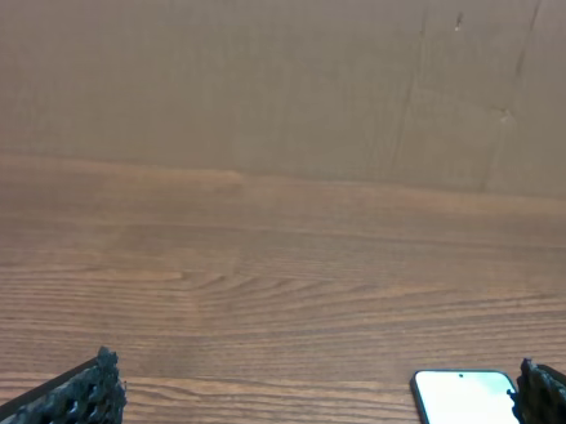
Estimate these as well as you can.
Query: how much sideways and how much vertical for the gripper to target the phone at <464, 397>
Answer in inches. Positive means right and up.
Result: 4.0, -6.5
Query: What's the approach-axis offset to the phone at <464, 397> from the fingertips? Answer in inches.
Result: 5.7
